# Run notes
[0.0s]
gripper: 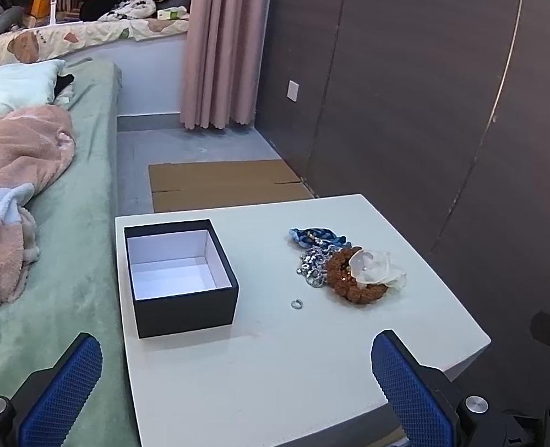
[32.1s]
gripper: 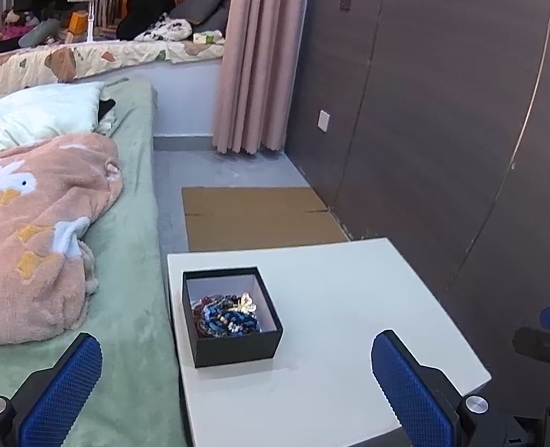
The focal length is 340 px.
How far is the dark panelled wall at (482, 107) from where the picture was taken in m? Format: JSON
{"estimate_m": 0.788}
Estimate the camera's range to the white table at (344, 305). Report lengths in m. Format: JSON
{"estimate_m": 0.526}
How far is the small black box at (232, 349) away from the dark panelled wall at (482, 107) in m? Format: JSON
{"estimate_m": 0.898}
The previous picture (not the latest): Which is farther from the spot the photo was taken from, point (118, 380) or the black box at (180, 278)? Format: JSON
{"estimate": "black box at (180, 278)"}
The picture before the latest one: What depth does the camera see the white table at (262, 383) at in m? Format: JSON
{"estimate_m": 0.309}
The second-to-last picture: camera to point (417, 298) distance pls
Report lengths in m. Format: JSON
{"estimate_m": 0.444}
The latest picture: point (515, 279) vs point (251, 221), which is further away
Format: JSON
{"estimate": "point (251, 221)"}
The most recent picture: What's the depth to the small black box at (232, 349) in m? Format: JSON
{"estimate_m": 0.382}
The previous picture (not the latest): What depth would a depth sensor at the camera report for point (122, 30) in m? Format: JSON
{"estimate_m": 1.453}
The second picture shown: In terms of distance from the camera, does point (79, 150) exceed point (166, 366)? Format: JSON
{"estimate": true}
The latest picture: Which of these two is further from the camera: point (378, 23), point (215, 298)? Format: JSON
{"estimate": "point (378, 23)"}
